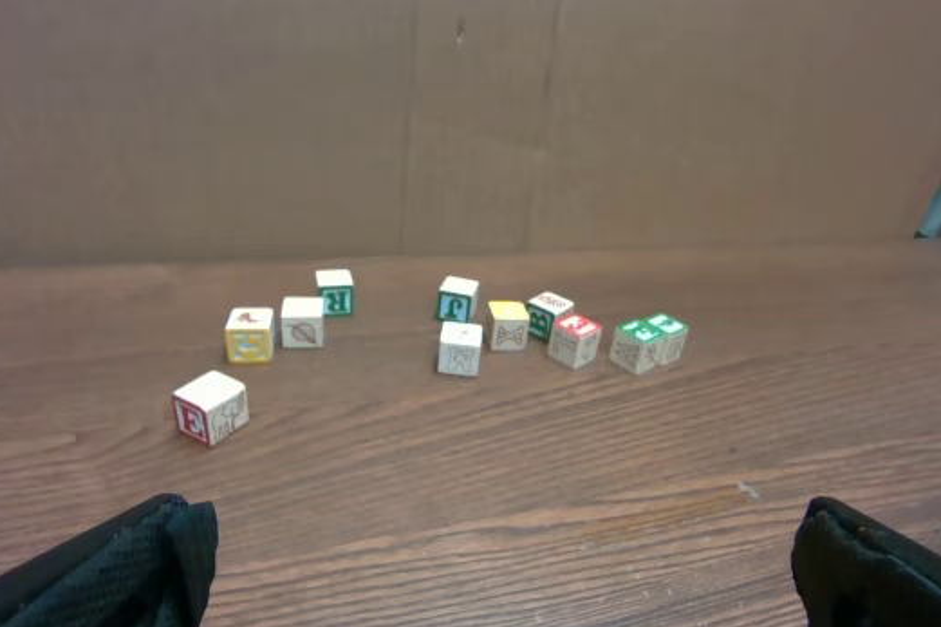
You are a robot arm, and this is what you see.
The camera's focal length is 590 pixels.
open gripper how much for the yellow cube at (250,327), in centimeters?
3.1 cm
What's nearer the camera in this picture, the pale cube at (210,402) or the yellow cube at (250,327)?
The pale cube
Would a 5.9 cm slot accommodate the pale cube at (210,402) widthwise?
Yes
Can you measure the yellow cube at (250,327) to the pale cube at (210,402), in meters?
0.088 m
